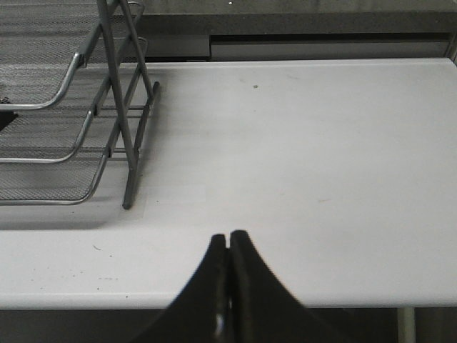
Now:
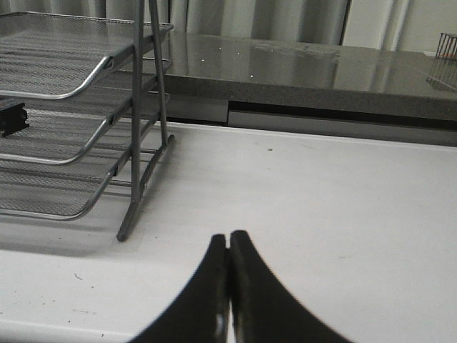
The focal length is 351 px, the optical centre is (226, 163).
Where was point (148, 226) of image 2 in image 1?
[148, 190]
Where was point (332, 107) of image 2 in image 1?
[316, 31]
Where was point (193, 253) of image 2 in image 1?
[191, 213]
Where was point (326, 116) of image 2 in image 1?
[311, 39]
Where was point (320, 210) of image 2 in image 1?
[303, 153]
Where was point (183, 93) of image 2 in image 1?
[161, 32]
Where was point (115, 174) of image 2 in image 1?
[110, 155]
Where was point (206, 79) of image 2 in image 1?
[182, 15]
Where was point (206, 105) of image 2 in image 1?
[186, 42]
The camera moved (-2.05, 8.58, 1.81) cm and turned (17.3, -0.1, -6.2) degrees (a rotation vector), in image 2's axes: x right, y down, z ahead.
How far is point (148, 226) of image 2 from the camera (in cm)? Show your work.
Match in image 1: (148, 190)
Lens distortion: small
Without the rotation = (148, 190) rotated by (-17.3, 0.1, 6.2) degrees = (135, 293)
Parallax in y = 293 − 226 = 67 px
Pixels from centre = 293 − 163 = 130 px
Depth = (focal length × move down − pixels from centre × move ahead) / parallax = (351 × 8.58 − 130 × 1.81) / 67 = (3011.58 − 235.3) / 67 = 2776.28 / 67 = 41.4 cm
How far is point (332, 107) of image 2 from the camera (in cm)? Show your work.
Match in image 1: (316, 31)
Lens distortion: small
Without the rotation = (316, 31) rotated by (-17.3, 0.1, 6.2) degrees = (319, 152)
Parallax in y = 152 − 107 = 45 px
Pixels from centre = 152 − 163 = -11 px
Depth = (focal length × move down − pixels from centre × move ahead) / parallax = (351 × 8.58 − (-11) × 1.81) / 45 = (3011.58 − (-19.91)) / 45 = 3031.49 / 45 = 67.4 cm
